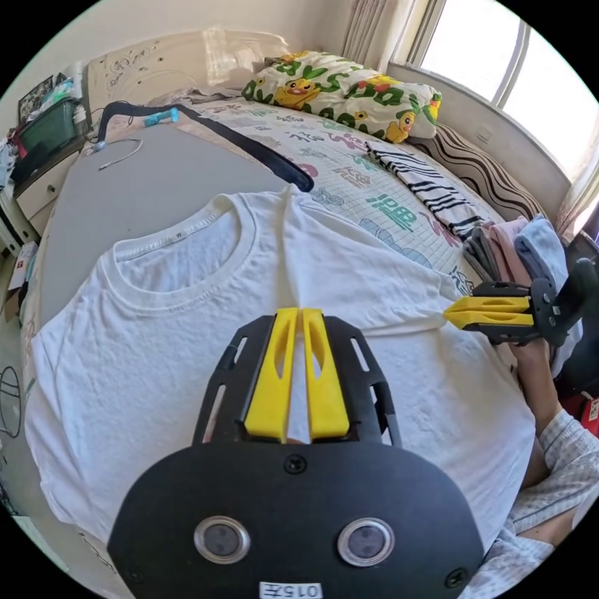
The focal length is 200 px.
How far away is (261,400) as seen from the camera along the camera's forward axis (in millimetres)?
69

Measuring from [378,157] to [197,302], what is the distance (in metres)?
0.630

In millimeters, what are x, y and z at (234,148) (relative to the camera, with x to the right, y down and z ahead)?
(-171, -399, 437)

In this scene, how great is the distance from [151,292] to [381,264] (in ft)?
0.989

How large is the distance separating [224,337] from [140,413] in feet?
0.389

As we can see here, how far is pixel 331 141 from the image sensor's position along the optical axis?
57.4 centimetres

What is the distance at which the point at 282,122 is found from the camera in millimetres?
663

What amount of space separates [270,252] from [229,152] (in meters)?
0.370

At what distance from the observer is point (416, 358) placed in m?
0.216

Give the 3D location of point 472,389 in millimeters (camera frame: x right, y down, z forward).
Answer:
(242, 123, 206)

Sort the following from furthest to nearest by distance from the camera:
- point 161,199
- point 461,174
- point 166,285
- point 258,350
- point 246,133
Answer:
point 461,174 → point 246,133 → point 161,199 → point 166,285 → point 258,350

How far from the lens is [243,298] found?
0.221 m

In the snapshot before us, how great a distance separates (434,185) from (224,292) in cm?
64.9

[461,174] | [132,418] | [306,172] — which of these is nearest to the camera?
[132,418]

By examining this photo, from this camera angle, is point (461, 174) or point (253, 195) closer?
point (253, 195)

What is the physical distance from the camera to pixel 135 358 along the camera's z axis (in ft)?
0.544

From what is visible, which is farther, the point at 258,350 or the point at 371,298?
the point at 371,298

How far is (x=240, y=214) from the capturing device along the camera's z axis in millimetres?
280

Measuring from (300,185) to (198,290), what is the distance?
0.287 metres

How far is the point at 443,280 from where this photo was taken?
289 millimetres

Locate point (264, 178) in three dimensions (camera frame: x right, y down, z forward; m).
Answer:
(-0.068, -0.236, 0.357)

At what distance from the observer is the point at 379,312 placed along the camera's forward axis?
0.778 feet

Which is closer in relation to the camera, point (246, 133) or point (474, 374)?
point (474, 374)
